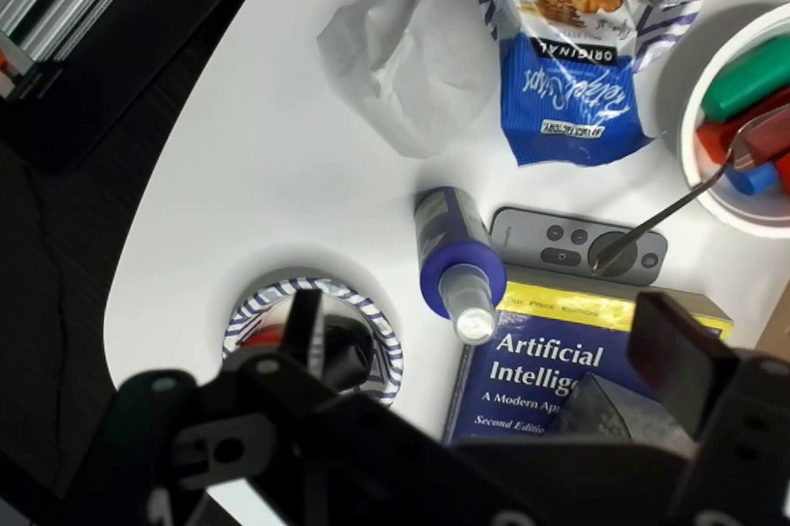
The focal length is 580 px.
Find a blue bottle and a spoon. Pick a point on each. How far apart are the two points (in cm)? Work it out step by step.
Blue bottle: at (459, 258), depth ~ 32.5 cm
Spoon: at (762, 146), depth ~ 39.6 cm
Difference in the image plane ~ 23.3 cm
Depth difference = 39.6 - 32.5 = 7.1 cm
Total distance = sqrt(difference in the image plane**2 + depth difference**2) = sqrt(23.3**2 + 7.1**2) = 24.4 cm
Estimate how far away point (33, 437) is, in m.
1.565
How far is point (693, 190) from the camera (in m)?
0.387
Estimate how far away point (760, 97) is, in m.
0.392
